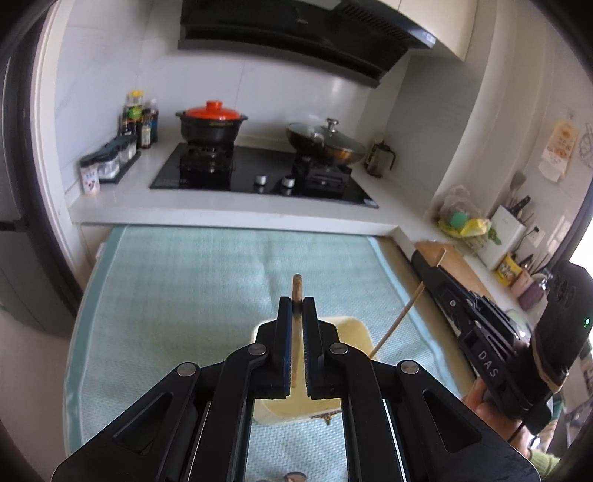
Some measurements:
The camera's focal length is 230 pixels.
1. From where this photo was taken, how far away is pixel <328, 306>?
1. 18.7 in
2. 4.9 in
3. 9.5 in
1.
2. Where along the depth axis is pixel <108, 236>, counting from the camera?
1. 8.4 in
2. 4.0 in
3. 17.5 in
3.
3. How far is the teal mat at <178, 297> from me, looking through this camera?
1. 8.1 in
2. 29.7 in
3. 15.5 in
3.
